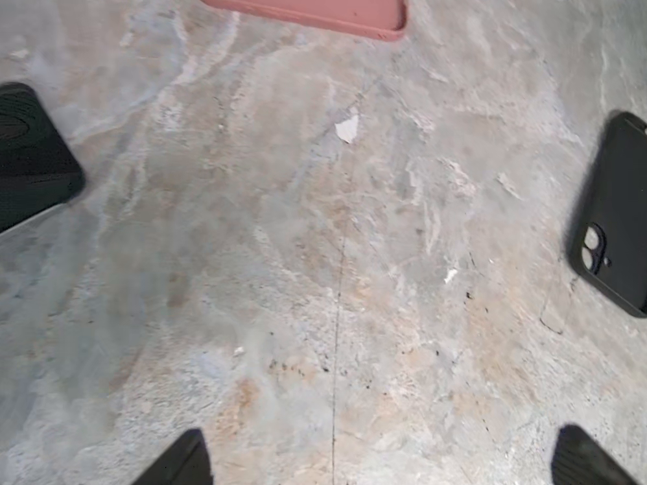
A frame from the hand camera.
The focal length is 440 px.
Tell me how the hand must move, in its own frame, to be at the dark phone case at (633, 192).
right 207 millimetres, down 65 millimetres, forward 249 millimetres
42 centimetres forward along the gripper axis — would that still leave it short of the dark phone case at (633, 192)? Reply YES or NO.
NO
